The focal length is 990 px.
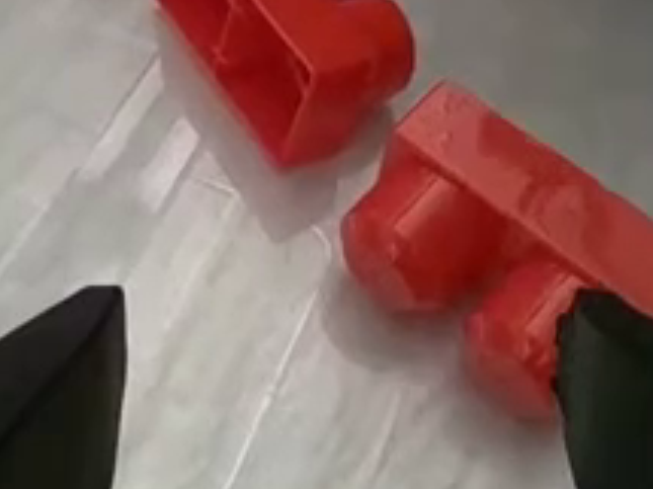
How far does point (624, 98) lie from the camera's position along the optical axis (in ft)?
0.858

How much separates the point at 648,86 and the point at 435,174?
0.097 meters

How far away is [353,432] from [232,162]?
2.73 inches

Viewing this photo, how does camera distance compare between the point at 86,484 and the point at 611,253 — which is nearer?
the point at 86,484

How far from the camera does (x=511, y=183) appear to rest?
0.636ft

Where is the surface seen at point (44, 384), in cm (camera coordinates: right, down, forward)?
(-2.3, 1.1, 7.9)

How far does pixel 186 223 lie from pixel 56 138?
0.038 m

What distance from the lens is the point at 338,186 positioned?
230mm

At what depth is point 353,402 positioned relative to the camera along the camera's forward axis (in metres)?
0.202

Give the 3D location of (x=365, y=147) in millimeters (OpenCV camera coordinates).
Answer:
(9, -24, 237)

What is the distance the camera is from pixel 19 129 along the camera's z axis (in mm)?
223

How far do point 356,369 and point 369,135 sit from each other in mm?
61

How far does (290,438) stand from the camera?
196mm

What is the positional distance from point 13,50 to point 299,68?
2.94 inches

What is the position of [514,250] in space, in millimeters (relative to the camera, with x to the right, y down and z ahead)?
(36, 1, 196)

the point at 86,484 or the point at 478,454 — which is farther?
the point at 478,454

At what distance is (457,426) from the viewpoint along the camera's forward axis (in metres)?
0.204

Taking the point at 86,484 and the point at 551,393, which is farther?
the point at 551,393

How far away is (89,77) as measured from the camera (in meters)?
0.235

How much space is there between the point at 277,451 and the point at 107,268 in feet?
0.173

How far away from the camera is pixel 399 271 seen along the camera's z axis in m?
0.197
